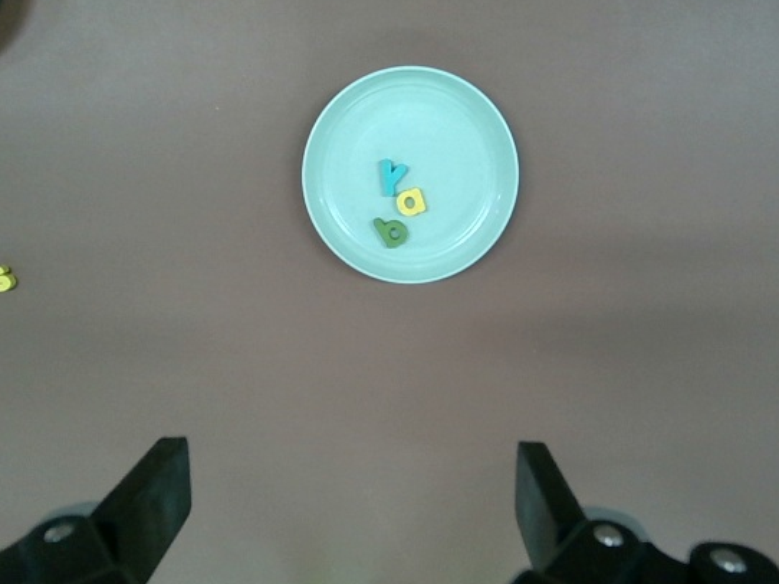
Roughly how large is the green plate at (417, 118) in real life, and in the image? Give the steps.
Actual span: about 19.8 cm
Opposite edges: (410, 66), (410, 282)
Span in pixels = 282 - 66 = 216 px
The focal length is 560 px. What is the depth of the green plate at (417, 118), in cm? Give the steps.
Depth = focal length * actual span / span in pixels = 560 * 19.8 / 216 = 51.3 cm
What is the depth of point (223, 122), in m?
0.524
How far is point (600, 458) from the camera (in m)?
0.599
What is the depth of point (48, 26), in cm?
50.7
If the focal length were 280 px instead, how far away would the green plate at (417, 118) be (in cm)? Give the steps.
Depth = focal length * actual span / span in pixels = 280 * 19.8 / 216 = 25.7 cm
